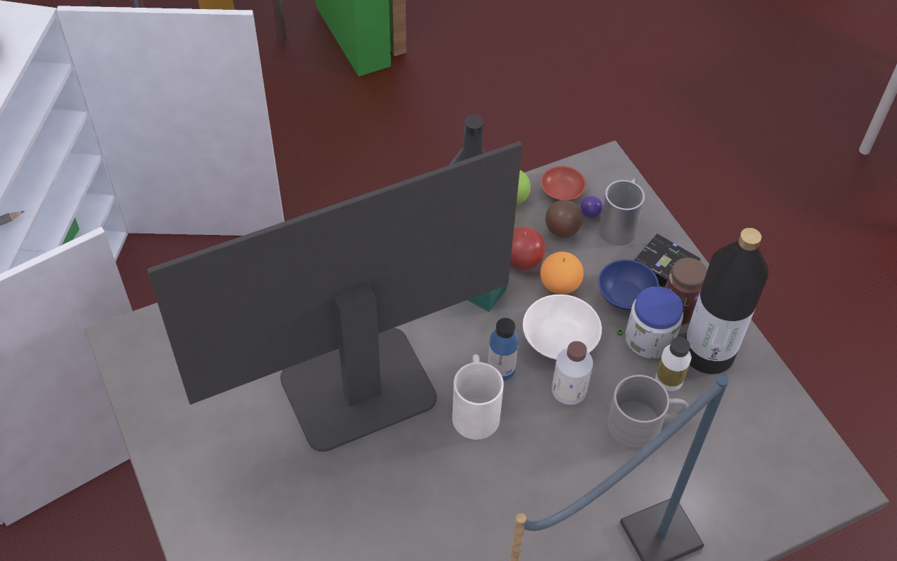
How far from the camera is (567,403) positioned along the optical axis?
74.00 inches

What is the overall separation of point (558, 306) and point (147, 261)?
1.243 m

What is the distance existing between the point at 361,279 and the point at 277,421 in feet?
1.099

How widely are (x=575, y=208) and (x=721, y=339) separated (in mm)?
366

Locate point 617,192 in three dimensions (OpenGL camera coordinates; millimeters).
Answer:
(299, 155, -2059)

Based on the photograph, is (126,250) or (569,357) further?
(126,250)

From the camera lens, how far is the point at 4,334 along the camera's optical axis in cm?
199.9

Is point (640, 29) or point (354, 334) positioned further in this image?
point (640, 29)

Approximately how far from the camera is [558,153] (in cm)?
304.5

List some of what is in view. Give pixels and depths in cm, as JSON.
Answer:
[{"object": "ball", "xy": [563, 218], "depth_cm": 203.5}, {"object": "jar", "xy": [654, 321], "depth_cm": 185.9}]

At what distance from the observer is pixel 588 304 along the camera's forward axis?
1.958m

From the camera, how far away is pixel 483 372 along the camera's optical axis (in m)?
1.814

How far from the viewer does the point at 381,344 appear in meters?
1.931

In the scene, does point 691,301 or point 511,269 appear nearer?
point 691,301

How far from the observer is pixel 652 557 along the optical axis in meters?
1.714

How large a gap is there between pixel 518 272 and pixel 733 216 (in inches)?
42.60

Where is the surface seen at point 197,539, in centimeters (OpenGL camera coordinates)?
(-37.4, -38.5, -173.3)

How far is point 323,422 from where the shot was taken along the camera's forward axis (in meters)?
1.843
